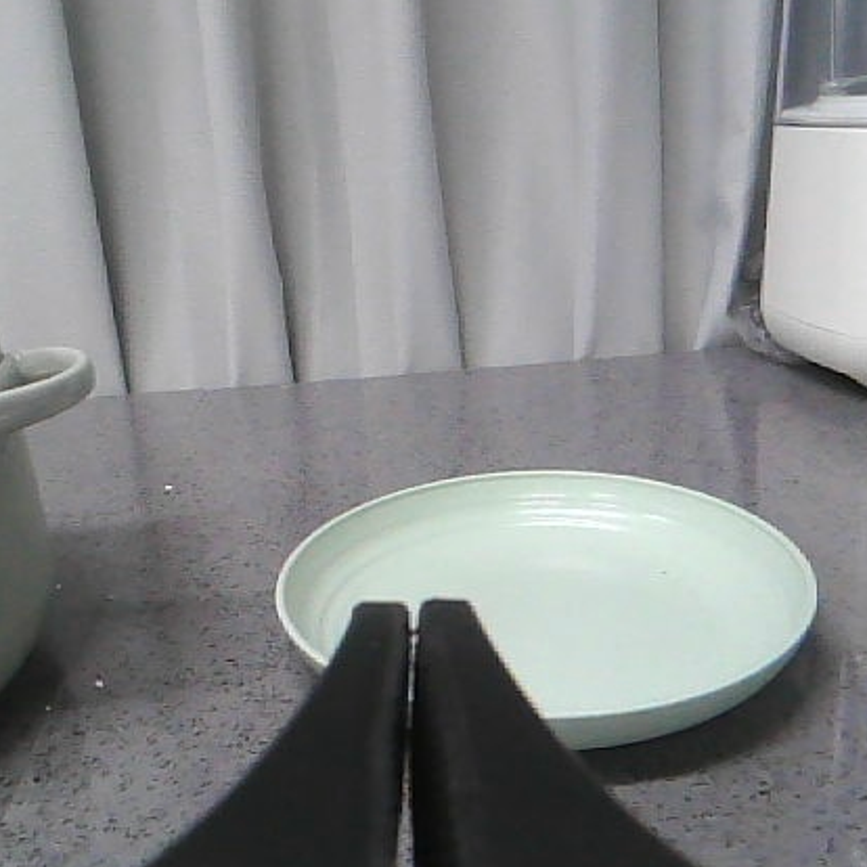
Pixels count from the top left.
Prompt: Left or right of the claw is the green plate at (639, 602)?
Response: Right

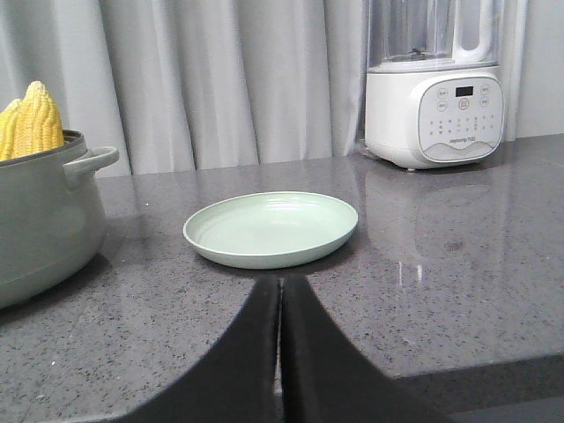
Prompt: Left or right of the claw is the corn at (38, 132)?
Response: Left

